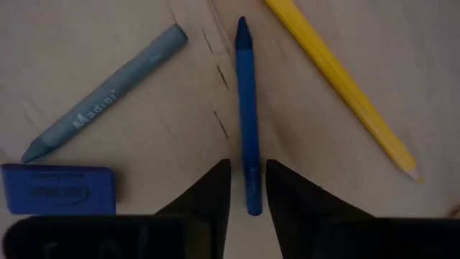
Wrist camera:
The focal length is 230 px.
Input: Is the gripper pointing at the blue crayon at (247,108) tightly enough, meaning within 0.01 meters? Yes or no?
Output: No.
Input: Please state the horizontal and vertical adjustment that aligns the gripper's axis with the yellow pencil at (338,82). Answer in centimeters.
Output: Aligning the claw with the yellow pencil at (338,82) in the gripper's frame takes 3.7 centimeters right and 4.1 centimeters up.
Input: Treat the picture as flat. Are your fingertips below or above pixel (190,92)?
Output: The fingertips appear below pixel (190,92) in the picture.
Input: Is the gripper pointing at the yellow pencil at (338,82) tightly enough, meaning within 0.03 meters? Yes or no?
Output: No.
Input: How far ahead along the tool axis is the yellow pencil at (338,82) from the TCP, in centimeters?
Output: The approach-axis offset between the TCP and the yellow pencil at (338,82) is 0.7 centimeters.
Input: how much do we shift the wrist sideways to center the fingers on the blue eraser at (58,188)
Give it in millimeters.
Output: The lateral offset of the blue eraser at (58,188) from the gripper fingertips is 85 millimeters left.
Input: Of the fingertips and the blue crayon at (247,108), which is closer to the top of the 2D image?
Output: The blue crayon at (247,108) is nearer the top of the 2D image than the fingertips.
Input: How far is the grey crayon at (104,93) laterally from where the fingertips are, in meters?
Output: For the fingers to line up with the grey crayon at (104,93), the hand should shift 0.063 meters left.
